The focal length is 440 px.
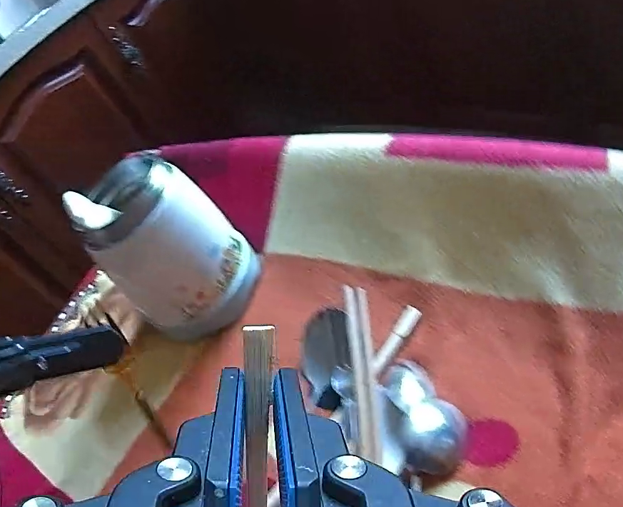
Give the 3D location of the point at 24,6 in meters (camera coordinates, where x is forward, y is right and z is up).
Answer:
(1.020, -0.874, 0.814)

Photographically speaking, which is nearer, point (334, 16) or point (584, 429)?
point (584, 429)

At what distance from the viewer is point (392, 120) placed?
1169 millimetres

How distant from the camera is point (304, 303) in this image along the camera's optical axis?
323mm

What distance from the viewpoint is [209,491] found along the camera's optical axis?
2.85 inches

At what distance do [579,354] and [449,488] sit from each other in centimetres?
10.3

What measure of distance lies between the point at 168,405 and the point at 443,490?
209 mm

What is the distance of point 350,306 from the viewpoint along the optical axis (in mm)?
275

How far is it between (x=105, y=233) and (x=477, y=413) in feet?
0.84

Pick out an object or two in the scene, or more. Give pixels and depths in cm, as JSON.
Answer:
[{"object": "pale chopstick", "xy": [257, 357], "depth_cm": 11.3}, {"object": "white handle", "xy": [88, 211], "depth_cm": 29.4}]

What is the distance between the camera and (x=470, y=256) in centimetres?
27.3

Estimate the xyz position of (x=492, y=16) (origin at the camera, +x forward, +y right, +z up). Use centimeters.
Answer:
(75.8, 38.6, 48.3)

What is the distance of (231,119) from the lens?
1127 millimetres

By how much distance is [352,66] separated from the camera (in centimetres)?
106.3

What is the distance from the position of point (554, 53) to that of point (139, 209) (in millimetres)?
871

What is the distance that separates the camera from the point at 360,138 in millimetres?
334

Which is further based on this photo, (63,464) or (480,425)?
(63,464)

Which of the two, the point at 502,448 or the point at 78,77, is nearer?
the point at 502,448
